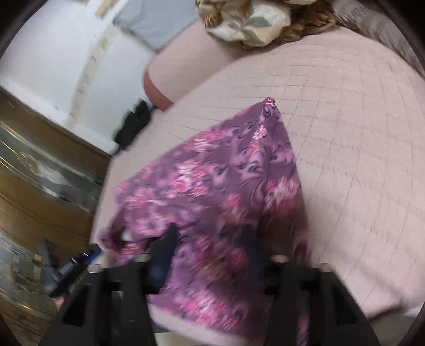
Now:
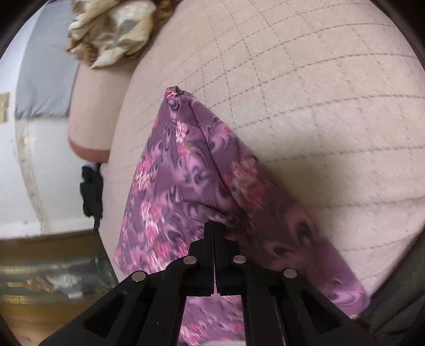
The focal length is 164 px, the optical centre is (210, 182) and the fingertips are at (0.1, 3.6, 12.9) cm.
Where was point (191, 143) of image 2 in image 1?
[262, 145]
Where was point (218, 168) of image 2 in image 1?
[269, 174]
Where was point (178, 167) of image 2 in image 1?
[239, 155]
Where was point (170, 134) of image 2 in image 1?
[250, 129]
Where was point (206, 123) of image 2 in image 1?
[279, 140]
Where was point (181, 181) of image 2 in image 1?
[234, 165]
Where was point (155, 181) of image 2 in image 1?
[212, 152]
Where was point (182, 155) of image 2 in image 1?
[251, 148]
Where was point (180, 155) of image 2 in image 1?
[249, 147]
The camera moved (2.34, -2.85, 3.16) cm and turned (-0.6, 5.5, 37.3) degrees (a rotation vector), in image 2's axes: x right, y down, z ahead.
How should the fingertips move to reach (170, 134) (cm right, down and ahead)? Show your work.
Match in image 1: (250, 129)
Lens distortion: too large to triangulate
Depth ≈ 16.6 cm
Right of the camera ≈ -4.2 cm
Down from the camera ≈ -5.1 cm
From the fingertips = (right, down, depth) − fingertips = (-4.2, -5.1, 16.6) − (0.1, 3.6, 12.9) = (-4.3, -8.7, 3.7) cm
If I closed now, would that point be between the fingertips? no
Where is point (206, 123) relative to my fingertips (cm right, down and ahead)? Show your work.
Match in image 1: (279, 140)
Lens distortion: too large to triangulate
Depth ≈ 14.7 cm
Right of the camera ≈ -0.4 cm
Down from the camera ≈ -5.5 cm
From the fingertips = (right, down, depth) − fingertips = (-0.4, -5.5, 14.7) − (0.1, 3.6, 12.9) = (-0.5, -9.1, 1.8) cm
If I closed now, would that point be between the fingertips? no
